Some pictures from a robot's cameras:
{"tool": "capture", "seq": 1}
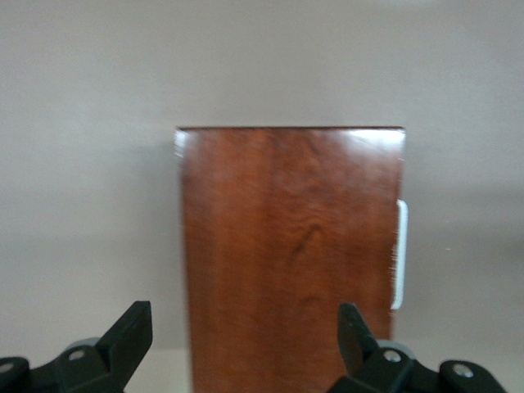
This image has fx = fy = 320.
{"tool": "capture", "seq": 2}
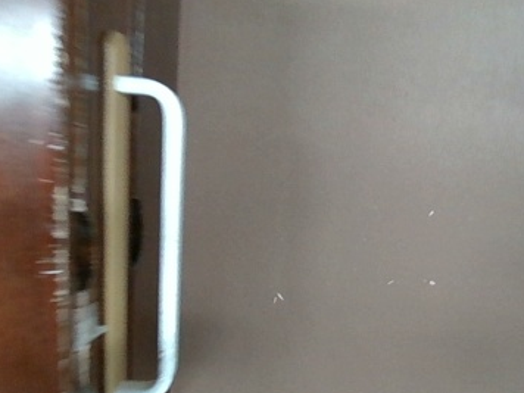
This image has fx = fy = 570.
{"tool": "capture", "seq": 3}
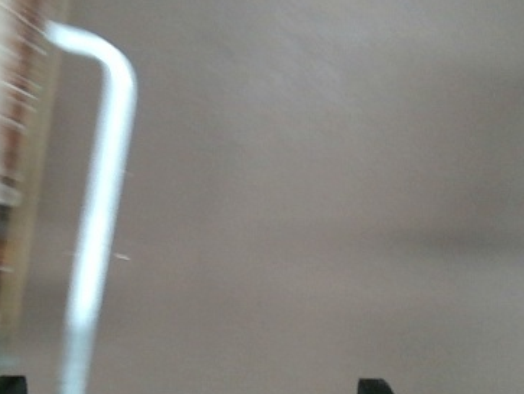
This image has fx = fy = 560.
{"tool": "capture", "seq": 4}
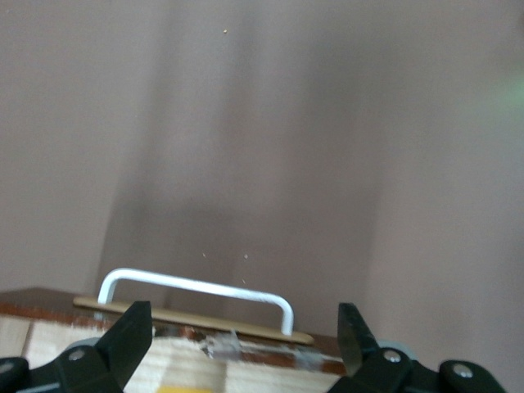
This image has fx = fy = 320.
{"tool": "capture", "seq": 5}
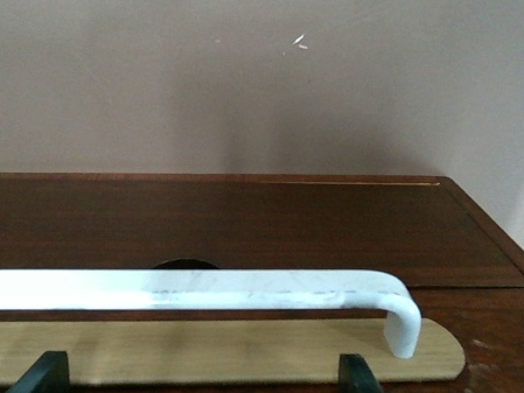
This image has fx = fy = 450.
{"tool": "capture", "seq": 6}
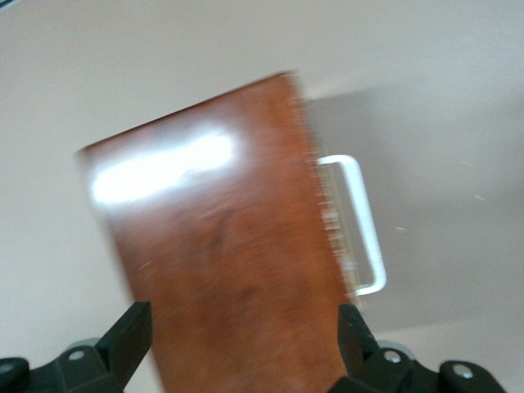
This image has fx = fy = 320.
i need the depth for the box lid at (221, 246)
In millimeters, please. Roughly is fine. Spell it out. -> three hundred forty millimetres
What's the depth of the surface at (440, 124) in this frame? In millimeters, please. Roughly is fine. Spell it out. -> four hundred sixty-seven millimetres
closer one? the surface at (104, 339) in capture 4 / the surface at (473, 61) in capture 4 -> the surface at (104, 339) in capture 4
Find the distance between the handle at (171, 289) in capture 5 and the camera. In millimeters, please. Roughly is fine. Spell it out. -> one hundred forty-four millimetres
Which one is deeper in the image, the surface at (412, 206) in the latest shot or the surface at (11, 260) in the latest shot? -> the surface at (11, 260) in the latest shot
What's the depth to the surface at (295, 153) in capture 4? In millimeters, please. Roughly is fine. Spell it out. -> four hundred thirty-eight millimetres
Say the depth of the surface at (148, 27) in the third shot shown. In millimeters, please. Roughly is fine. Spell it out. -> three hundred forty-four millimetres
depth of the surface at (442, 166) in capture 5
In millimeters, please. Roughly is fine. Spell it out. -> three hundred fourteen millimetres
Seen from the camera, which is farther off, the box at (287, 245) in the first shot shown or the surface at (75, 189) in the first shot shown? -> the surface at (75, 189) in the first shot shown
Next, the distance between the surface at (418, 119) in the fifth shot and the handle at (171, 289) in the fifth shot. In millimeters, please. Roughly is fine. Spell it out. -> two hundred fourteen millimetres
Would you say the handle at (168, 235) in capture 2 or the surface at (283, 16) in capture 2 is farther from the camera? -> the surface at (283, 16) in capture 2
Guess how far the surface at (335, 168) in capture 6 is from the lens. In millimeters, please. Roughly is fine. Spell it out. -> five hundred twelve millimetres
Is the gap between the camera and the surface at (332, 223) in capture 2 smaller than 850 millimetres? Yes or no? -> yes
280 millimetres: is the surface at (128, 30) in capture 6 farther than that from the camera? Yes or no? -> yes
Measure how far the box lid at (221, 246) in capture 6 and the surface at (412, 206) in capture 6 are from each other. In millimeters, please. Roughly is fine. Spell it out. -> three hundred twenty-one millimetres
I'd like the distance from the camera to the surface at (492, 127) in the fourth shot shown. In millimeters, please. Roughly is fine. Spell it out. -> four hundred fifty-one millimetres
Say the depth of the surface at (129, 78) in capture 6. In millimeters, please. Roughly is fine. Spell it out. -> five hundred sixty-five millimetres
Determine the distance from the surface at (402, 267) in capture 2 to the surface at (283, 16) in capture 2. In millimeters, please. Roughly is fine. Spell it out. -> two hundred nine millimetres
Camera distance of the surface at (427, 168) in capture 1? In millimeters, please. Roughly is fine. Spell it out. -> five hundred ninety-one millimetres
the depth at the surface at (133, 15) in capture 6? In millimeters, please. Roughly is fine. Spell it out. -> five hundred forty-five millimetres
